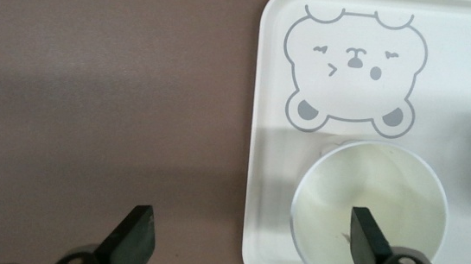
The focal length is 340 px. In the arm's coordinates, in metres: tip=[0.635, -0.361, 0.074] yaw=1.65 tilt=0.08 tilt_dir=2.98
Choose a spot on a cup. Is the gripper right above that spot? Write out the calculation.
Cup: pixel (377, 176)
Going straight down, the gripper lands at: (257, 184)
Offset right in the image ≈ 0.085 m
Offset up in the image ≈ 0.004 m
Image right, in the arm's axes = (cos(yaw), sin(yaw)) = (cos(1.65), sin(1.65)) = (-0.079, 0.997)
Image up, in the arm's axes = (-sin(yaw), cos(yaw)) = (-0.997, -0.079)
Move = offset right × image right + offset up × image up = 0.085 × (-0.079, 0.997) + 0.004 × (-0.997, -0.079) = (-0.011, 0.084) m
Target = tip + move = (0.635, -0.361) + (-0.011, 0.084) = (0.624, -0.277) m
Length of the move = √((-0.011)² + 0.084²) = 0.085 m
Lined up (within 0.02 m)? 0.085 ≥ 0.02, so no
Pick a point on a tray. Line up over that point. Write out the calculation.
Tray: pixel (449, 88)
Going straight down, the gripper lands at: (257, 184)
Offset right in the image ≈ 0.141 m
Offset up in the image ≈ 0.065 m
Image right, in the arm's axes = (cos(yaw), sin(yaw)) = (cos(1.65), sin(1.65)) = (-0.079, 0.997)
Image up, in the arm's axes = (-sin(yaw), cos(yaw)) = (-0.997, -0.079)
Move = offset right × image right + offset up × image up = 0.141 × (-0.079, 0.997) + 0.065 × (-0.997, -0.079) = (-0.076, 0.135) m
Target = tip + move = (0.635, -0.361) + (-0.076, 0.135) = (0.559, -0.226) m
Length of the move = √((-0.076)² + 0.135²) = 0.155 m
Lined up before moving (within 0.02 m)? 0.155 ≥ 0.02, so no
